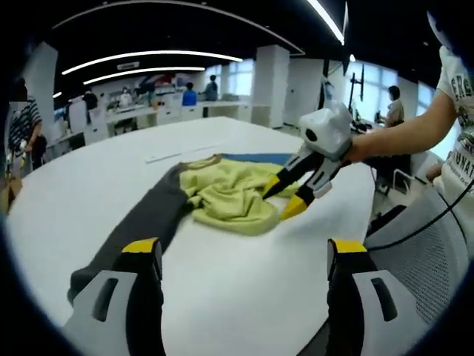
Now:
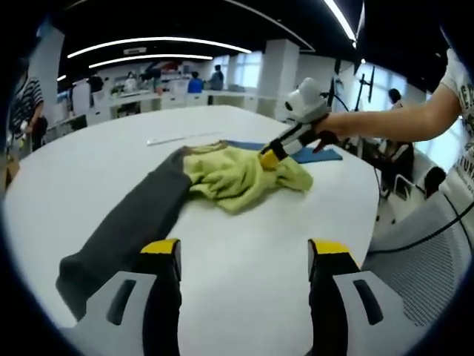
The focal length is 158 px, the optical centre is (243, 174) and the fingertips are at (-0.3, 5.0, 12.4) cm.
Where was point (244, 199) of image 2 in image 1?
[239, 210]
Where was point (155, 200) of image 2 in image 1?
[155, 217]
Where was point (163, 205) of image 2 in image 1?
[162, 221]
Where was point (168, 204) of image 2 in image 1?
[167, 220]
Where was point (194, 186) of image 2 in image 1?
[189, 200]
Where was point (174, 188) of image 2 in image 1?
[172, 204]
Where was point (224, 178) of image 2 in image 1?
[218, 191]
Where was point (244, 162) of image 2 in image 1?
[238, 174]
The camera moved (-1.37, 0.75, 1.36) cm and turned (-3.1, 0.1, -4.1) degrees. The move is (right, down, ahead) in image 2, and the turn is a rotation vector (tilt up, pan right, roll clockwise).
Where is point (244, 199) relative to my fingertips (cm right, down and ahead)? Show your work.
Same point in image 1: (239, 210)
Lens distortion: small
Corrected for the turn = (239, 210) rotated by (3.1, -0.1, 4.1) degrees = (237, 201)
Shift in x = 237 - 244 = -7 px, too small to triangulate
Estimated depth ≈ 24.9 cm
Right of the camera = (x - centre x) · depth / focal length = (244 - 243) · 24.9 / 158 = 0.2 cm
Down from the camera = (y - centre y) · depth / focal length = (199 - 174) · 24.9 / 158 = 3.9 cm
From the fingertips = (right, down, depth) - fingertips = (0.2, 3.9, 24.9) - (-0.3, 5.0, 12.4) = (0.5, -1.1, 12.5) cm
Between the fingers? no
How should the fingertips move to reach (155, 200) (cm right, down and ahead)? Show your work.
Same point in image 1: (155, 217)
Lens distortion: too large to triangulate
Estimated depth ≈ 23.1 cm
Right of the camera ≈ -14.5 cm
Down from the camera ≈ 4.3 cm
From the fingertips = (right, down, depth) - fingertips = (-14.5, 4.3, 23.1) - (-0.3, 5.0, 12.4) = (-14.2, -0.7, 10.7) cm
Between the fingers? no
